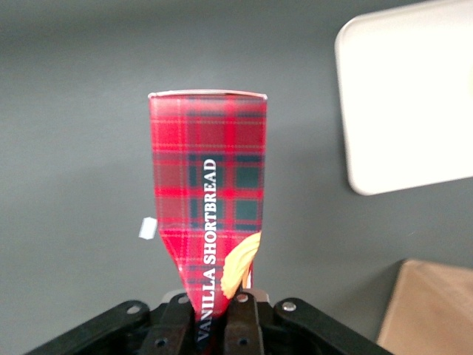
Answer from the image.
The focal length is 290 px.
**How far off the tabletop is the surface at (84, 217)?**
approximately 0 mm

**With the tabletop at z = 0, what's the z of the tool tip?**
approximately 308 mm

